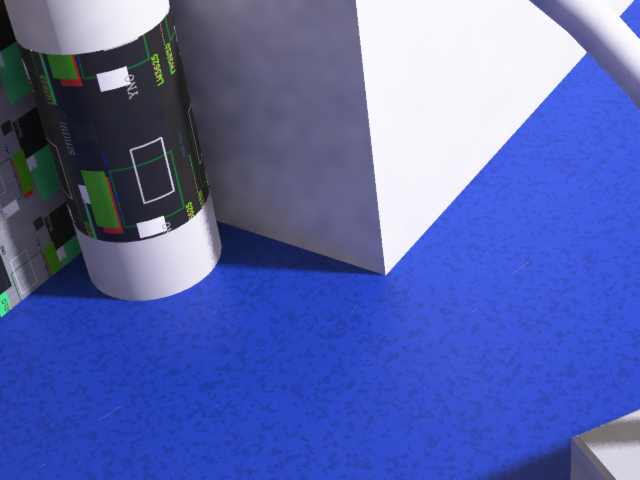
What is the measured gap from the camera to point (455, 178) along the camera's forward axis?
653mm

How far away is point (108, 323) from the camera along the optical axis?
607mm

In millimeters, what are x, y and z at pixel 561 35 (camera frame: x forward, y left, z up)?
(729, -154, 130)

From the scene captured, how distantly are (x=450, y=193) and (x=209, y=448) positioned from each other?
0.706 ft

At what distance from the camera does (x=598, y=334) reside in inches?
21.91

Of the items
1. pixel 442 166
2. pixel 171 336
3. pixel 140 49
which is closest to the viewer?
pixel 140 49

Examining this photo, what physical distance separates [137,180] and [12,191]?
77 millimetres

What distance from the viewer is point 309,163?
1.953 feet

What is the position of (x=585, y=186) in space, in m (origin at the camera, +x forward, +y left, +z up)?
(0.654, -0.152, 0.031)

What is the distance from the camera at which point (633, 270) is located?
23.26 inches

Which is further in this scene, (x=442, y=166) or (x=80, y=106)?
(x=442, y=166)

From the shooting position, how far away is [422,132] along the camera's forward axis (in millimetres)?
603

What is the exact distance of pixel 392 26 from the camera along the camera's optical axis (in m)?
0.548

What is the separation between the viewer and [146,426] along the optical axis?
0.543 meters

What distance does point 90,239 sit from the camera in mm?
604

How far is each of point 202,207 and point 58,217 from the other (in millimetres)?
86

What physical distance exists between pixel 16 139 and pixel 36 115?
17 millimetres

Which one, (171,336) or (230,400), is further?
(171,336)

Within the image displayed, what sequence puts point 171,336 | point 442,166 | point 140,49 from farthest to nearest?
1. point 442,166
2. point 171,336
3. point 140,49

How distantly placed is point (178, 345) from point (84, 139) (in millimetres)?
115

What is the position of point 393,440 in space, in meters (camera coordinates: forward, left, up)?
(0.518, -0.033, -0.091)

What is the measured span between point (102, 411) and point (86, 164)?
0.399 ft

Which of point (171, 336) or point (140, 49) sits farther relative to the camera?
point (171, 336)
